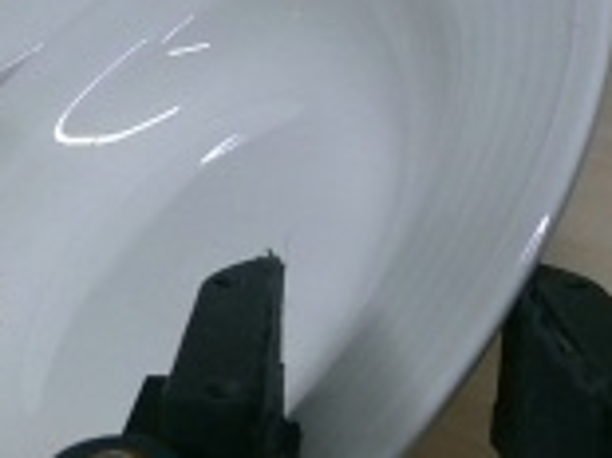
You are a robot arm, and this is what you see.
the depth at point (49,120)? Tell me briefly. Roughly 23.3 centimetres.
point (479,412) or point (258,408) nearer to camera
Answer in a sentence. That's point (258,408).
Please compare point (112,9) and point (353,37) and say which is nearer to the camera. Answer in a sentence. It looks like point (353,37) is nearer.
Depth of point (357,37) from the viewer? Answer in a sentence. The camera is 18.8 centimetres from point (357,37).
